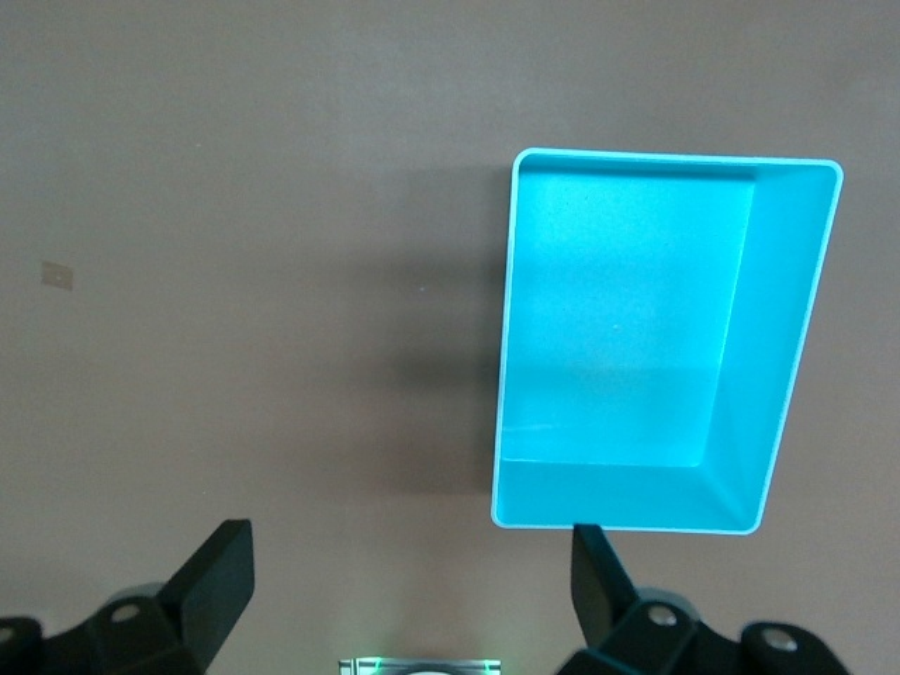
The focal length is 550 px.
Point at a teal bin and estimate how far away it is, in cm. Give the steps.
Position in the image: (664, 273)
Edge pixels: (504, 333), (800, 351)
Apparent span = sqrt((800 - 504)^2 + (351 - 333)^2) = 297 px
Real span ≈ 25.0 cm
Depth = focal length * real span / apparent span = 550 * 25.0 / 297 = 46.3 cm
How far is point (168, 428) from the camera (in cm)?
56.7
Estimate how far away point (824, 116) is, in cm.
47.2
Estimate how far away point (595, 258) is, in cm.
51.0
